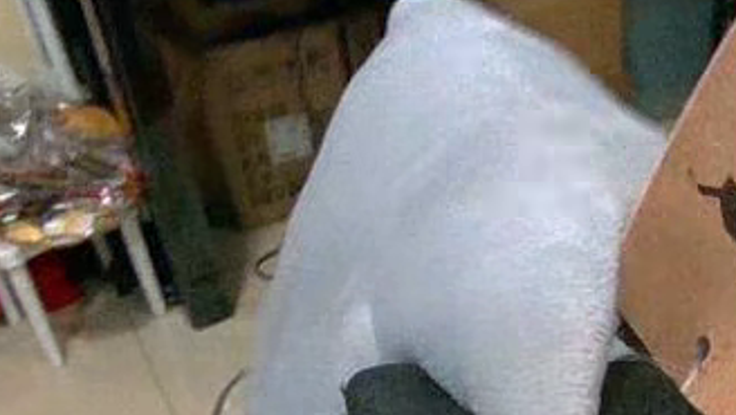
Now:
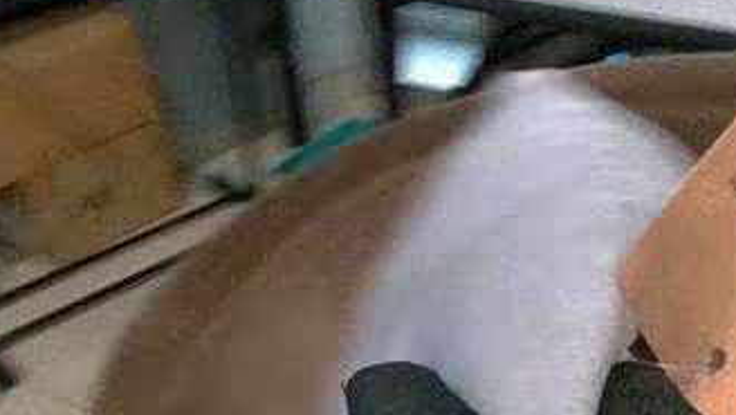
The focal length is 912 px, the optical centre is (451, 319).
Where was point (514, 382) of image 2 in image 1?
moved
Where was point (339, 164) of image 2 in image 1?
out of view
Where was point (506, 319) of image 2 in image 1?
moved
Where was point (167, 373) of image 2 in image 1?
out of view
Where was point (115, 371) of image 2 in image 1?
out of view
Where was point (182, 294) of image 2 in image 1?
out of view
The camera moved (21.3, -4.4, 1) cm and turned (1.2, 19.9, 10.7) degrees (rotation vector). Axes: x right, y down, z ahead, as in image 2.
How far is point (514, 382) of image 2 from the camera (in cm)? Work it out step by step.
Same point in image 1: it moved, so can't triangulate
Depth by eye ≈ 7.7 cm
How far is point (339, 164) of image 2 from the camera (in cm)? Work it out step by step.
Same point in image 1: out of view, so can't triangulate
Depth by eye ≈ 62.5 cm
